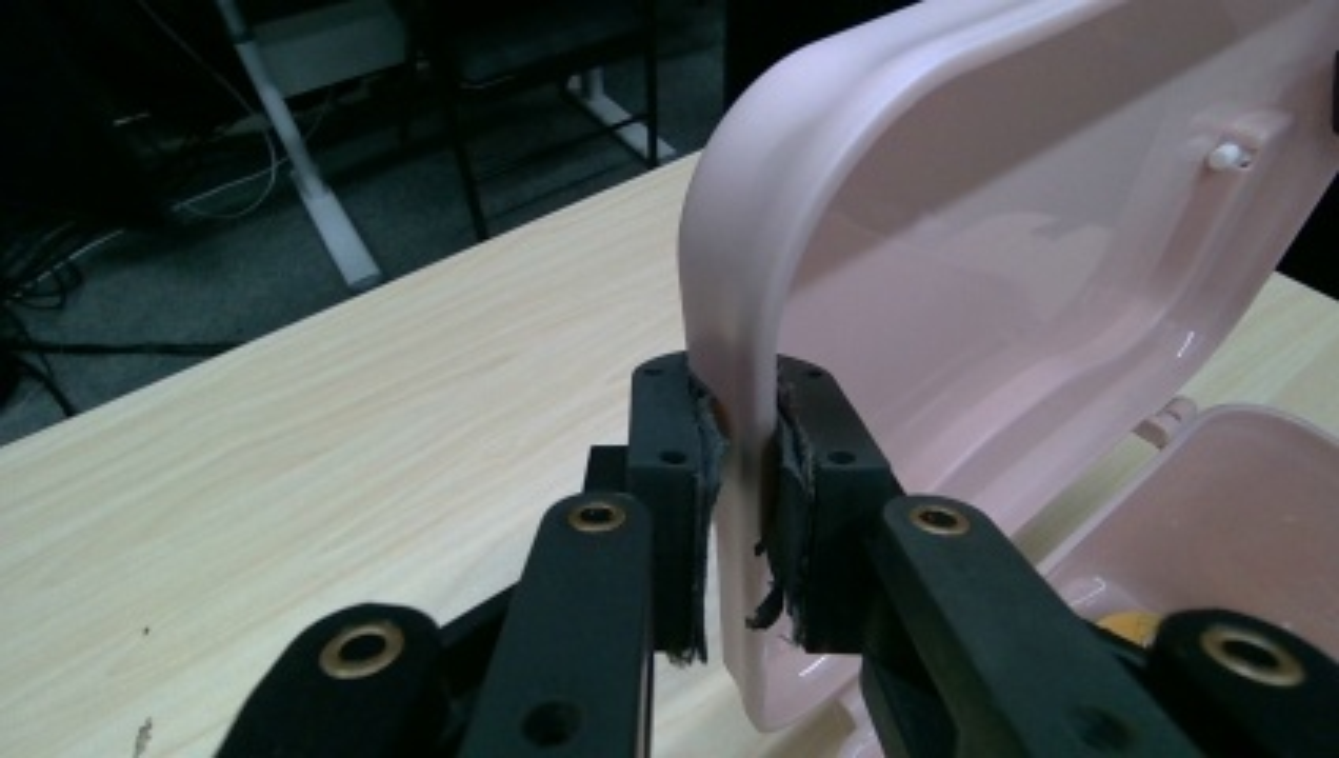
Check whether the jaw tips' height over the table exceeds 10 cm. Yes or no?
yes
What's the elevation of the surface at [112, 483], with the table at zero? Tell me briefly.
It's 0.0 cm up.
